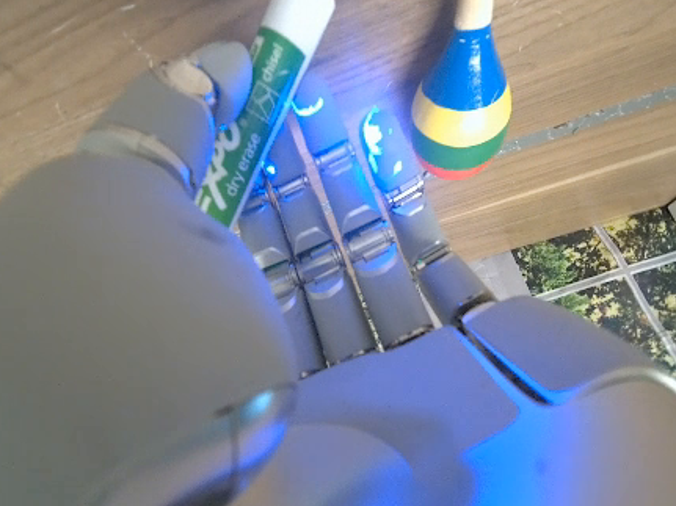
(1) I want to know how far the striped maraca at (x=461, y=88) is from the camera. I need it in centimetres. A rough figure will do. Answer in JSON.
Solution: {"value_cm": 18}
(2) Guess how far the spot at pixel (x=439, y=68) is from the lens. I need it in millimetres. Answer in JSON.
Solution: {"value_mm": 182}
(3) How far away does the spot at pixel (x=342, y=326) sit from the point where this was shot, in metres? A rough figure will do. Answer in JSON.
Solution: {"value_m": 0.13}
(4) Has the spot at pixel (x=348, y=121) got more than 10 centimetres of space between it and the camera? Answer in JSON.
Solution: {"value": true}
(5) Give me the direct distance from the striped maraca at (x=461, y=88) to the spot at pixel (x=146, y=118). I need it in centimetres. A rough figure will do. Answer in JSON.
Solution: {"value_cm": 15}
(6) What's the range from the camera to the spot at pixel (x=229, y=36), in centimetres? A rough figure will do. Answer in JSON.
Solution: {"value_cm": 17}
